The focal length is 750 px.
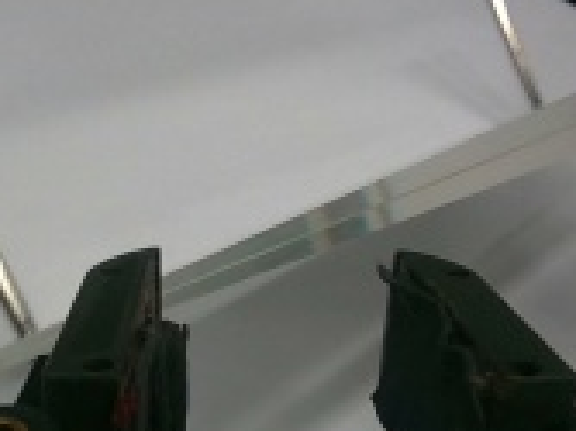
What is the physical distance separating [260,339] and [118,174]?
9.1 centimetres

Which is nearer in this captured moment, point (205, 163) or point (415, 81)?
point (205, 163)

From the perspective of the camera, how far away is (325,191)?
0.32 metres

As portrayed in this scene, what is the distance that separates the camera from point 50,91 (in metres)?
0.31

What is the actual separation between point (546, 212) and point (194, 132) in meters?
0.17

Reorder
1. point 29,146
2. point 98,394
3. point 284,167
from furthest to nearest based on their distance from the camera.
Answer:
point 284,167
point 29,146
point 98,394

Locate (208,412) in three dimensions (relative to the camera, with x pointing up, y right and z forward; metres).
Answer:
(-0.056, -0.023, 0.208)

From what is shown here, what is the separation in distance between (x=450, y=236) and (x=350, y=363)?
9.7 centimetres

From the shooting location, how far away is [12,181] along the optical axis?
0.854ft

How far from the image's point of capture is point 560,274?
0.32 m

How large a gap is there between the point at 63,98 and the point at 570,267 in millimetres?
224

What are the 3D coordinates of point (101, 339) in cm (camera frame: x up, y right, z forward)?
(-1.3, -2.0, 7.8)

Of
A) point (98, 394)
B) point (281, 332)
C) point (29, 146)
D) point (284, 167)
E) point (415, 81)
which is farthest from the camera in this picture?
point (415, 81)

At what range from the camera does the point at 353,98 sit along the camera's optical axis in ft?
1.28

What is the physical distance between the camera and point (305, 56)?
41.1 cm

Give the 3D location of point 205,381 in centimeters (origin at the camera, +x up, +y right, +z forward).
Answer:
(-4.9, -2.5, 21.7)

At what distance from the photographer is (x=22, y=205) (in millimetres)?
252

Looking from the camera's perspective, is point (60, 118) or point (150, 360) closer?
point (150, 360)

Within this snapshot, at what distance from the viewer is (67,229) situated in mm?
250

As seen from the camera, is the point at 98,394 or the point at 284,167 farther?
the point at 284,167

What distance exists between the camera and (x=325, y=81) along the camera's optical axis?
0.40 metres

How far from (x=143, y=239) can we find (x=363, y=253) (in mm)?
86

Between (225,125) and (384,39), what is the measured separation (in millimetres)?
164
